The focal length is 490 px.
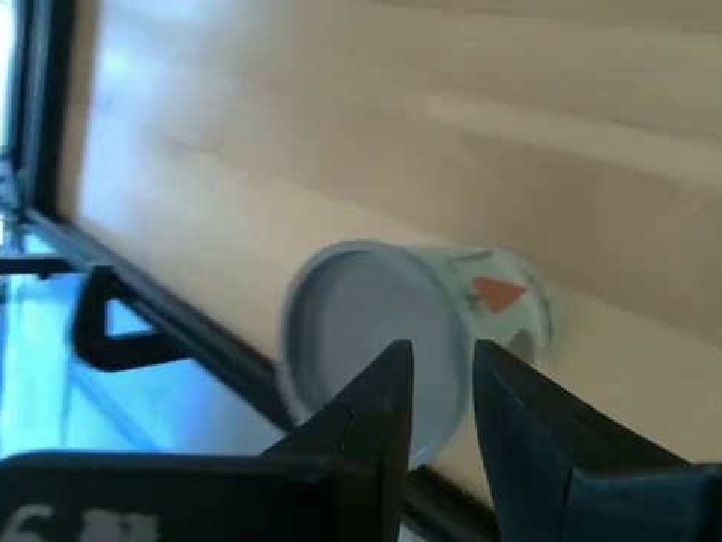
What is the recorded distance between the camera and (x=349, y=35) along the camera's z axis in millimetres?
246

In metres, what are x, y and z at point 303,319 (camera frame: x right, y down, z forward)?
(-0.018, 0.015, 0.155)

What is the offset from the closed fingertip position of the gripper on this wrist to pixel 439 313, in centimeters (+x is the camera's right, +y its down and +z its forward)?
(0.3, -0.9, 1.8)

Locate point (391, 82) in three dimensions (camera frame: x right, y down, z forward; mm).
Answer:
(15, -89, 230)

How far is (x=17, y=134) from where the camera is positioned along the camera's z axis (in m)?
0.464

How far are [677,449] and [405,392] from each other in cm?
13.3

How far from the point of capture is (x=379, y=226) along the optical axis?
0.237 metres

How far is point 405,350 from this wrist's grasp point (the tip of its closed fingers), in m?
0.014

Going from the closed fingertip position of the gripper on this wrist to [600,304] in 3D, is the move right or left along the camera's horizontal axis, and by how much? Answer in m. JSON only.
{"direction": "right", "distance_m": 0.070}

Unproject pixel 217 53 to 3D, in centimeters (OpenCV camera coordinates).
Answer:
(-9.1, -13.8, 31.6)

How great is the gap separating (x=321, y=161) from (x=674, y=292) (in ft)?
0.580

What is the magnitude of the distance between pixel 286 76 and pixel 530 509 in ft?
0.854

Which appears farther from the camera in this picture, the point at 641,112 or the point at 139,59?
the point at 139,59

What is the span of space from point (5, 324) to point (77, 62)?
3194 mm

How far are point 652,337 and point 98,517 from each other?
0.569 feet

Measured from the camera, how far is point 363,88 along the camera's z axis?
0.241 metres

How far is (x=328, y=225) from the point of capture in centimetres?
25.9

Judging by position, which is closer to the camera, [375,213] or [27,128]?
[375,213]

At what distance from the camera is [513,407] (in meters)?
0.076

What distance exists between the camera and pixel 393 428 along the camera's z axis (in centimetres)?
6.7

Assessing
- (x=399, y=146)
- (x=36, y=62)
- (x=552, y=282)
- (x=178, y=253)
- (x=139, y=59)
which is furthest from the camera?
(x=36, y=62)

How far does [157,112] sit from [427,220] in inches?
9.78

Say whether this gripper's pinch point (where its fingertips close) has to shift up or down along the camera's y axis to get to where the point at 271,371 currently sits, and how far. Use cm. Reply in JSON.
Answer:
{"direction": "down", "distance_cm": 3.6}

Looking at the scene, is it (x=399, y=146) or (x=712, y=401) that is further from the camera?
(x=399, y=146)

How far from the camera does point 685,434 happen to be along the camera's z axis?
156 mm

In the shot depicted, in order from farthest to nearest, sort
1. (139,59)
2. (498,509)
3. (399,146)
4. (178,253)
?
(139,59)
(178,253)
(399,146)
(498,509)

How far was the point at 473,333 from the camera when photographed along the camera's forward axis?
0.410 feet
